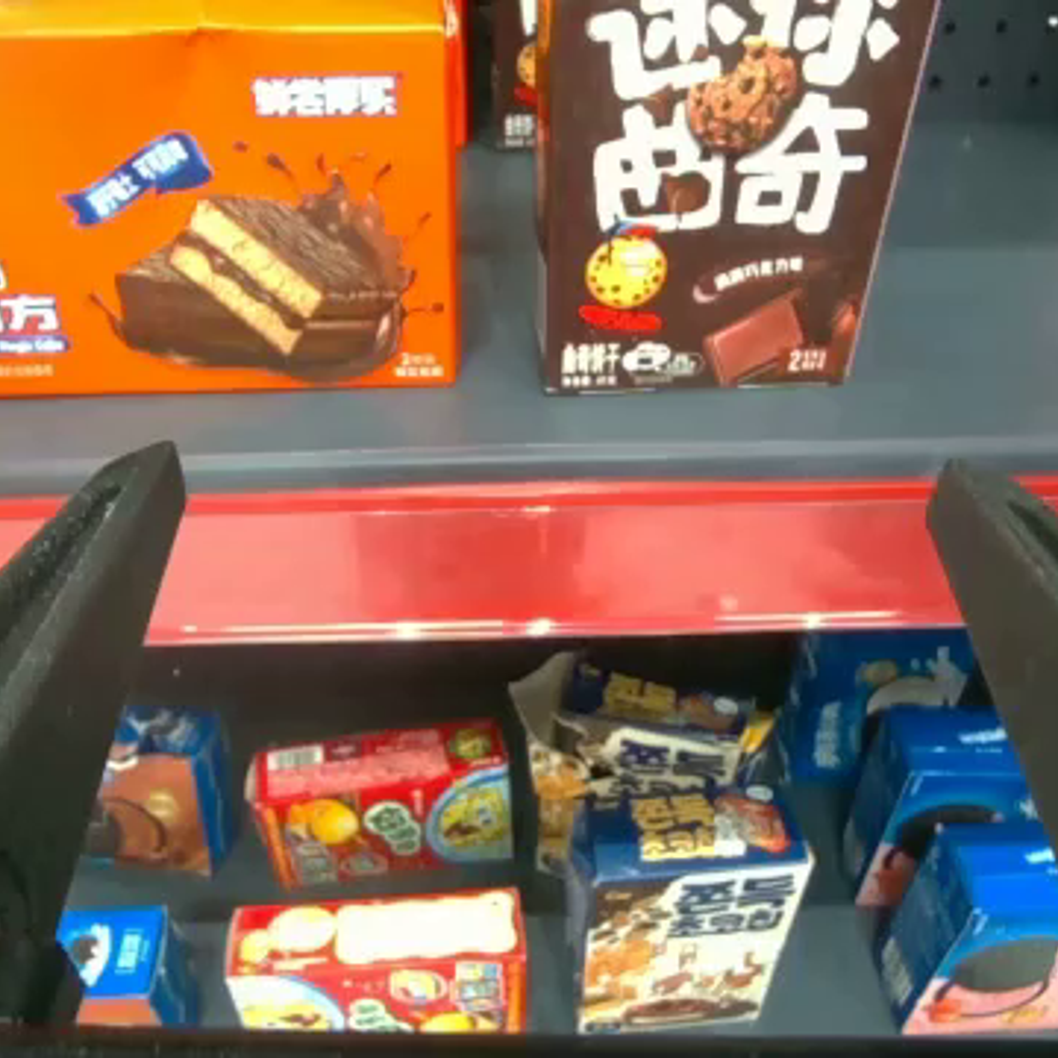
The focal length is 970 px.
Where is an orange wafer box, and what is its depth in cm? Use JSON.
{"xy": [83, 192], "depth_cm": 25.1}
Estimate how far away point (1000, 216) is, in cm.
39.7
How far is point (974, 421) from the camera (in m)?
0.280
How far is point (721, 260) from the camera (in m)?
0.263
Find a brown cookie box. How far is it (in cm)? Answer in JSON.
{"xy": [718, 192], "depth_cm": 25.0}
